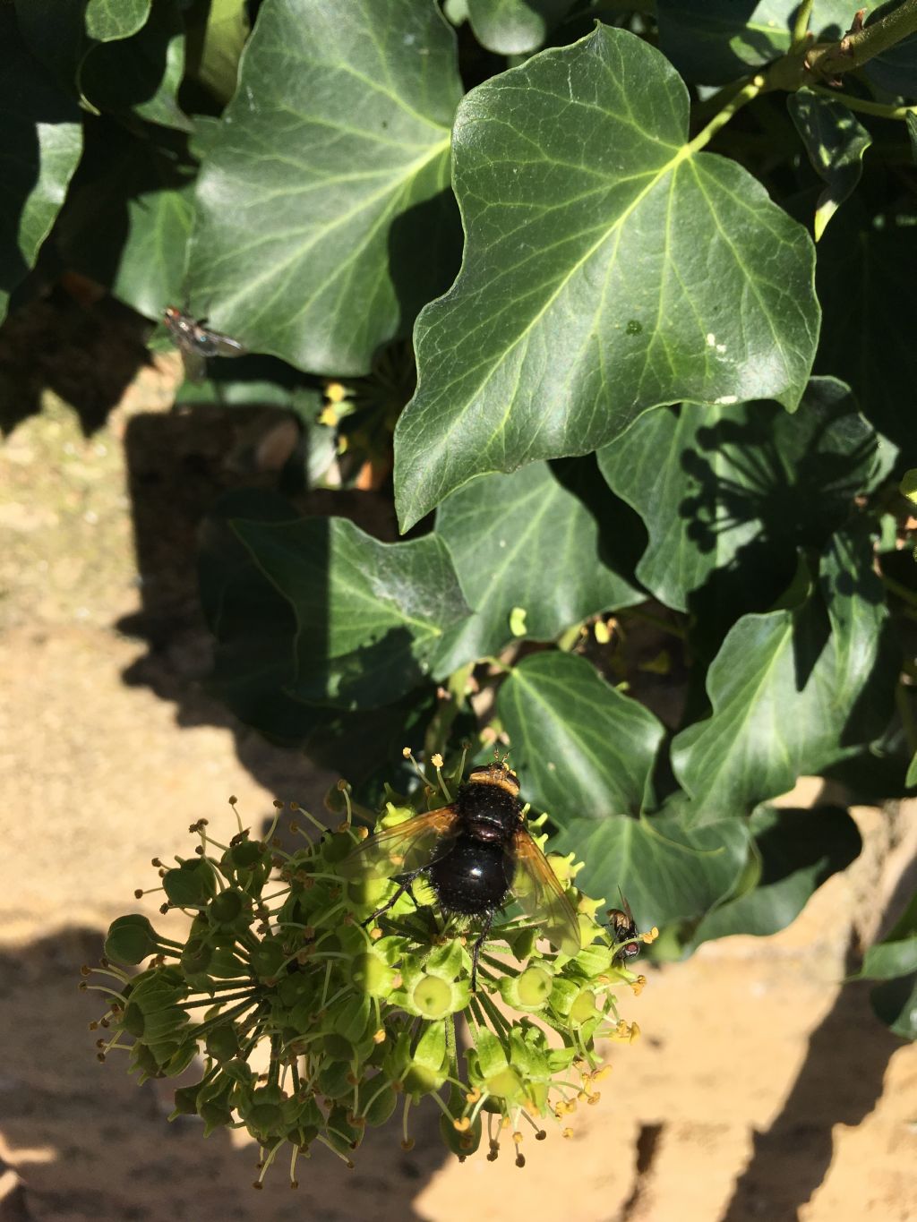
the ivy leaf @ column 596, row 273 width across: 0.04 m
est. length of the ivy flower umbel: 0.05 m
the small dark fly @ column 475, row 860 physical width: 0.02 m
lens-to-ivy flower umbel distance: 0.16 m
